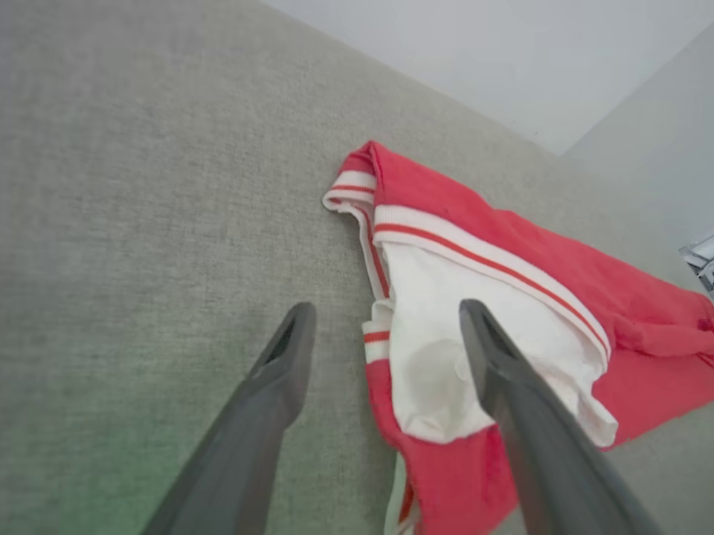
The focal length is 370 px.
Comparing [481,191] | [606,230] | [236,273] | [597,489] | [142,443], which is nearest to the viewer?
[597,489]

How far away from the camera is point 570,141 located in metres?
0.73

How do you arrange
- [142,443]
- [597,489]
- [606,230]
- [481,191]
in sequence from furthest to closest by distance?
[606,230], [481,191], [142,443], [597,489]

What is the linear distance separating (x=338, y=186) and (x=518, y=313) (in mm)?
105

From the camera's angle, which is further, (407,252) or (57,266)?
(407,252)

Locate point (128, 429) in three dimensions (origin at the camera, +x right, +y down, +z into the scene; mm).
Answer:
(-63, 45, 106)

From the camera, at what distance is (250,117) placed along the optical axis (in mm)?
189

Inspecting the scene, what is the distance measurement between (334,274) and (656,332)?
24.7 cm

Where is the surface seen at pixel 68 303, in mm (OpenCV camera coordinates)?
(-86, 11, 114)

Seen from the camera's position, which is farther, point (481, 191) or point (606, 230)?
point (606, 230)

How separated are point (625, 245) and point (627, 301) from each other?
0.13m

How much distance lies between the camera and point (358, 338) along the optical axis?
148 millimetres

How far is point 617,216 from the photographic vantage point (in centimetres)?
38.8

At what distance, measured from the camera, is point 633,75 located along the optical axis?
1.997 feet

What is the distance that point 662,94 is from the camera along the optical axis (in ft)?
2.14

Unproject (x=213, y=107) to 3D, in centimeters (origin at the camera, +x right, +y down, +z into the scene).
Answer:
(-7.0, -7.9, 18.2)

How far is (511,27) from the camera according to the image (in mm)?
505

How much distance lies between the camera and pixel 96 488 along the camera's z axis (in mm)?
99

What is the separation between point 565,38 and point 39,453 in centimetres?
72.7

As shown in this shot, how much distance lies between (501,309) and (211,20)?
24.8 centimetres

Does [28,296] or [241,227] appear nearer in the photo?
[28,296]

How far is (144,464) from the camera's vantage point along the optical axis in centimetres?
10.5

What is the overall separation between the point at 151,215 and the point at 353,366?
9.3 centimetres
